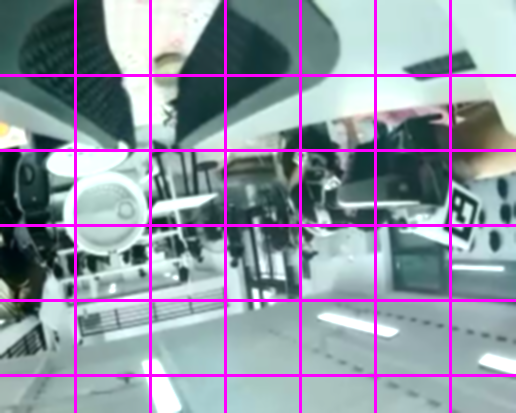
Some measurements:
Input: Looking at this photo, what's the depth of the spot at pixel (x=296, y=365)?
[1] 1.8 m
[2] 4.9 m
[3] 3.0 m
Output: [3]
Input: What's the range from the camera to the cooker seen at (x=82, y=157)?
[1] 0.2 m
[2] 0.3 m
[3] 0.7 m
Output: [3]
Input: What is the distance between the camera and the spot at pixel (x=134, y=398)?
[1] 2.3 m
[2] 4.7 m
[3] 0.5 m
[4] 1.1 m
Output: [1]
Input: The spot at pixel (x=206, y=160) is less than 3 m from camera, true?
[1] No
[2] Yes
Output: [1]
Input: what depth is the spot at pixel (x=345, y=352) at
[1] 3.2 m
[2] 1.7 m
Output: [1]
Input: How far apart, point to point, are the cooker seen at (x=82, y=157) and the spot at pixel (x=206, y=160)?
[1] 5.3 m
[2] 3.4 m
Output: [2]
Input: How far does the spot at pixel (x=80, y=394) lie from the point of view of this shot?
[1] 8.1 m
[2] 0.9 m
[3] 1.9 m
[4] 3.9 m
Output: [3]
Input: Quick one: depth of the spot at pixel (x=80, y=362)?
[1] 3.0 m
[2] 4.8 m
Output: [1]
